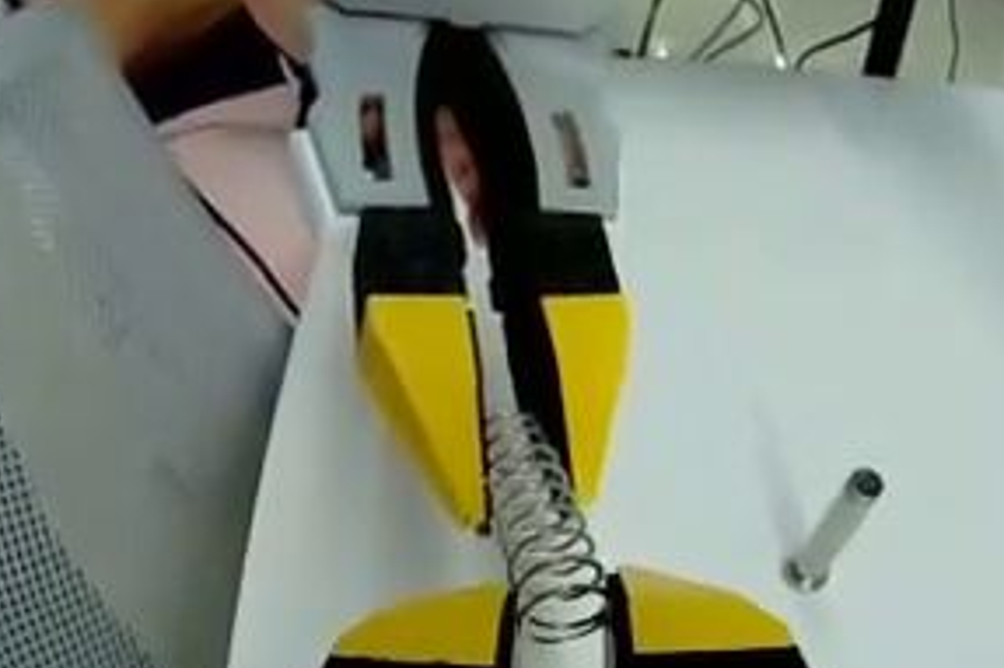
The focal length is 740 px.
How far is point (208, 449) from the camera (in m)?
0.25
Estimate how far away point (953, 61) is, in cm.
278.6
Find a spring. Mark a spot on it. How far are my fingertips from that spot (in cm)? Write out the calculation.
Where the fingertips would meet: at (559, 600), depth ≈ 12.5 cm
Spring: at (557, 578), depth ≈ 12.3 cm
Ahead = object depth - fingertip depth = 12.3 - 12.5 = -0.2 cm
Right of the fingertips ≈ 0.0 cm
Down from the fingertips ≈ -0.6 cm
Distance = √(ahead² + right² + down²) = √((-0.2)² + 0.0² + (-0.6)²) = 0.6 cm
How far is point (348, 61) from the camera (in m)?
0.18
